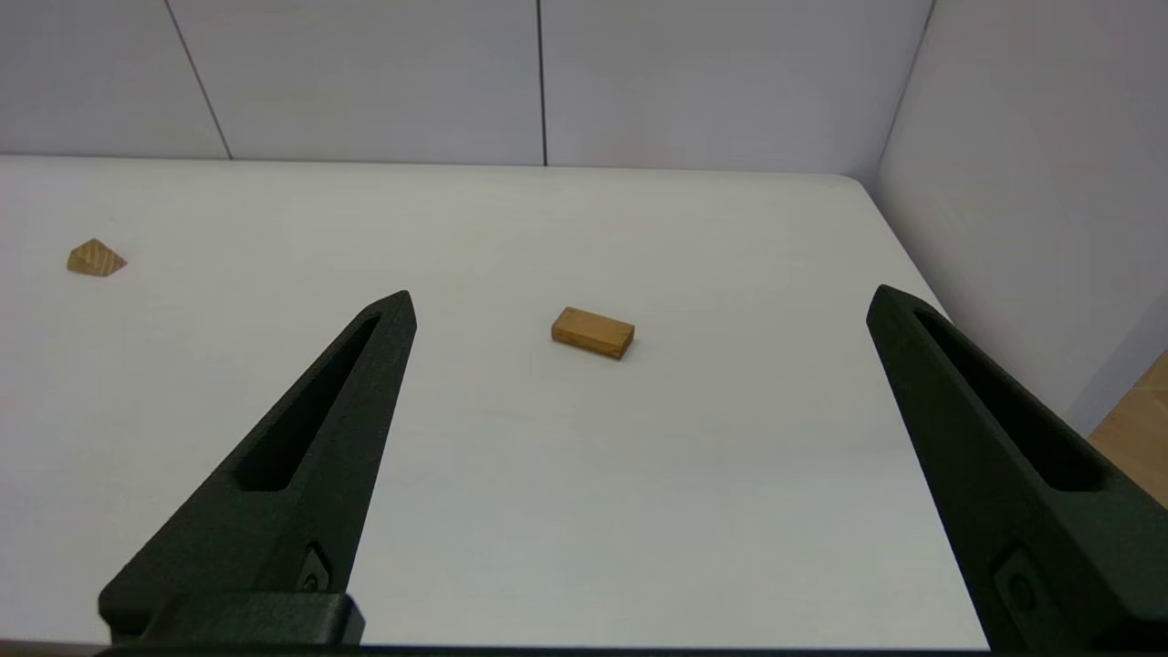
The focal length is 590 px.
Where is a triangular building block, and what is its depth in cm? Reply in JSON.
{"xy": [97, 258], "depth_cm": 54.5}
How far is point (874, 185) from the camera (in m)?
0.697
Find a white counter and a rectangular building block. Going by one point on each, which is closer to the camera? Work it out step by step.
White counter: pixel (566, 511), depth ≈ 34.4 cm
Rectangular building block: pixel (591, 333), depth ≈ 44.6 cm
Comparison: 34.4 < 44.6
Closer to the camera: white counter
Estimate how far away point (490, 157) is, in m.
0.707
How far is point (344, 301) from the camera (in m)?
0.507
